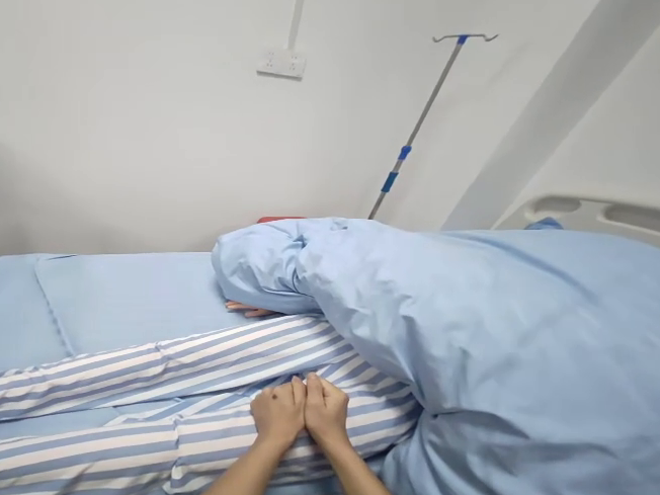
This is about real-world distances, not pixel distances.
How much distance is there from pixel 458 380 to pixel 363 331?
0.472ft

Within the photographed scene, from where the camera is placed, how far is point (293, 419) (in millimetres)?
372

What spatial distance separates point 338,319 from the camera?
553mm

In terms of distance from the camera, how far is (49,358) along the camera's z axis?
0.452 metres

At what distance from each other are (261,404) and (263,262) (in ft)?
1.226

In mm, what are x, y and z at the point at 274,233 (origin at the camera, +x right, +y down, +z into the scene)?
(-137, -42, 765)

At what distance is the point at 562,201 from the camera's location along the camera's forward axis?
1626 millimetres

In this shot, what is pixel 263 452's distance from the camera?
12.18 inches

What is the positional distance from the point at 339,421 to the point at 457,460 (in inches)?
5.24

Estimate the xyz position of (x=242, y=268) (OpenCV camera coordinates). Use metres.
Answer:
(-0.200, 0.062, 0.699)

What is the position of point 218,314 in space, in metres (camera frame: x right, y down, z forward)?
(-0.279, 0.222, 0.741)

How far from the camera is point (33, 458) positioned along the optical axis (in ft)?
0.866

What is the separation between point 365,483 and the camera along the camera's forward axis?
32.7cm

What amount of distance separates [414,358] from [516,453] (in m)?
0.149

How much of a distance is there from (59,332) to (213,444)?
0.476 m

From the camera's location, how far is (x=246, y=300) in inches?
29.79

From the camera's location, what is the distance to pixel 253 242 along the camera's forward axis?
2.392 ft
